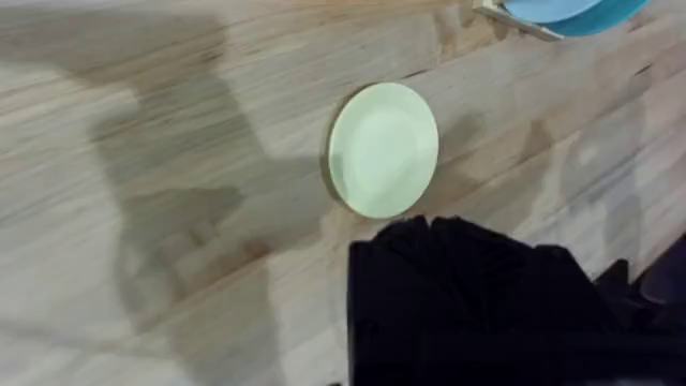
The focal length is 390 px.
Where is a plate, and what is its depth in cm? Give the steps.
Location: (383, 150)
Edges: (368, 218), (395, 82)
Size in pixels = √((395 − 368)² + (218 − 82)²) = 139 px
Actual size ≈ 11.8 cm
Depth = focal length × actual size ÷ size in pixels = 390 × 11.8 ÷ 139 = 33.1 cm
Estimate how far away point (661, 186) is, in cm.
64.1
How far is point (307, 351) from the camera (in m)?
0.340
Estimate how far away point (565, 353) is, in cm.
10.5
